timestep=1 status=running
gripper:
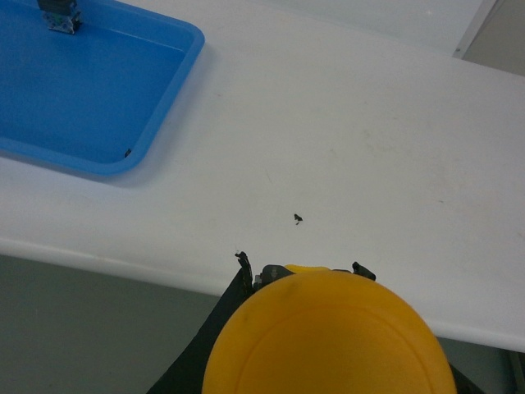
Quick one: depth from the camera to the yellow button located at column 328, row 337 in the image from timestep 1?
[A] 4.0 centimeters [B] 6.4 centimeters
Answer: B
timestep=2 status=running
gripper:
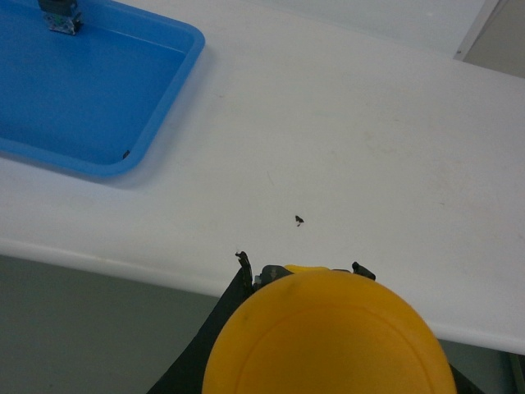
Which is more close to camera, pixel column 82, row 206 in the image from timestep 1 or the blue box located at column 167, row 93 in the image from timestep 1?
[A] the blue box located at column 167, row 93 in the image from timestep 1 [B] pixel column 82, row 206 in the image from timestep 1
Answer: B
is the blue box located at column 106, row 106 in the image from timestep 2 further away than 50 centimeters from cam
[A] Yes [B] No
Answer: B
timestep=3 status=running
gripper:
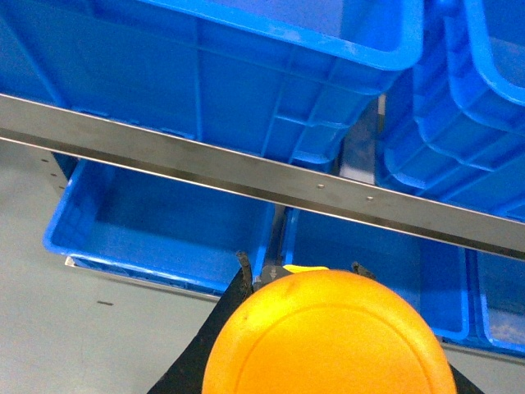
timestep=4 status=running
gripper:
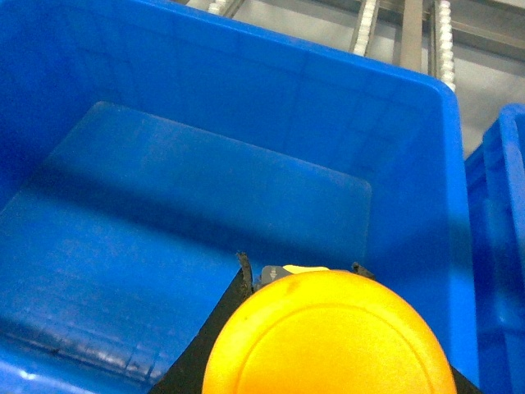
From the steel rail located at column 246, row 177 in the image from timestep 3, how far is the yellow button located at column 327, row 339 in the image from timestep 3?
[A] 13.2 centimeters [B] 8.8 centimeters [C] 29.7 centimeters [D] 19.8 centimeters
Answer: C
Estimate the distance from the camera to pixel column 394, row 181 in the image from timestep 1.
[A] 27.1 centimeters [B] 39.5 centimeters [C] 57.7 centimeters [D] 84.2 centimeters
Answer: B
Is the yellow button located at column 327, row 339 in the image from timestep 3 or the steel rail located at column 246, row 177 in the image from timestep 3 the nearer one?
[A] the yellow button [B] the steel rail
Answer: A
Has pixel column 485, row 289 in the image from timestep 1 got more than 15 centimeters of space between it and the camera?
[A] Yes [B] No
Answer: A
